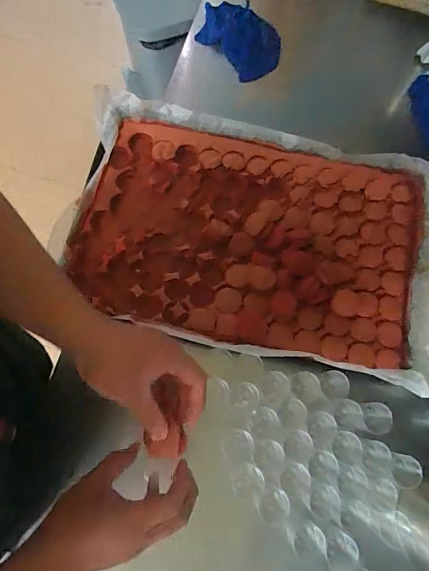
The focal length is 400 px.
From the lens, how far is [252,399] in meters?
0.610

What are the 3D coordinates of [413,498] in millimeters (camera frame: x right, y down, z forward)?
(294, 314, 602)

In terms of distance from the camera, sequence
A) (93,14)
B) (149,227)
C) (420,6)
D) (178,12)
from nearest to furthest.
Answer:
(149,227) < (420,6) < (178,12) < (93,14)

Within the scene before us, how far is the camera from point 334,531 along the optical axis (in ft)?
1.971

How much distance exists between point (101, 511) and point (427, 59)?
3.229ft

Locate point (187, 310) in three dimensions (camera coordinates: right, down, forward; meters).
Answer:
(-0.043, 0.040, 0.657)

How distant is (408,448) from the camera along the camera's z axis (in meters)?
0.651

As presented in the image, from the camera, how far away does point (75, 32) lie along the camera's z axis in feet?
5.501

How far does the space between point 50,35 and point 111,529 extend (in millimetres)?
1923

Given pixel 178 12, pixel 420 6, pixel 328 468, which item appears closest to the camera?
pixel 328 468

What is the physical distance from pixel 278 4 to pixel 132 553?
111.4cm

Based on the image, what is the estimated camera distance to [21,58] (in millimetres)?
1688

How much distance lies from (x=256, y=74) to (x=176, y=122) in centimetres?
22.2

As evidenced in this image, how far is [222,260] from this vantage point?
2.229 feet

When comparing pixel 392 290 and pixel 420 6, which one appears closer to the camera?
pixel 392 290

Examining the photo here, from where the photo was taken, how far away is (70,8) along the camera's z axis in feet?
5.395

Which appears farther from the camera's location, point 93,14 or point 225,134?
point 93,14

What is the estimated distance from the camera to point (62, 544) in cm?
36.4

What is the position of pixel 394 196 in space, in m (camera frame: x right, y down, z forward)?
(0.317, -0.157, 0.708)

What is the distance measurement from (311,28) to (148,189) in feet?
2.205

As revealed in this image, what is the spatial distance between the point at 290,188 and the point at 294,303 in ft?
0.694

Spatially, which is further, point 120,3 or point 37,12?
point 37,12

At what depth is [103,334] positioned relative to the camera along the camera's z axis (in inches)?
14.81
